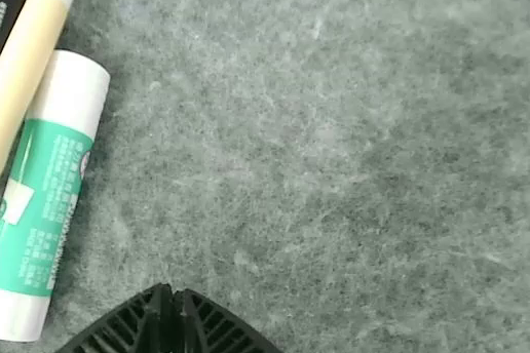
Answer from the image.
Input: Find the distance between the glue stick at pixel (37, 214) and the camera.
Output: Around 12.6 cm.
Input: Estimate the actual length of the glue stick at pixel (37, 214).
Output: Around 8.0 cm.
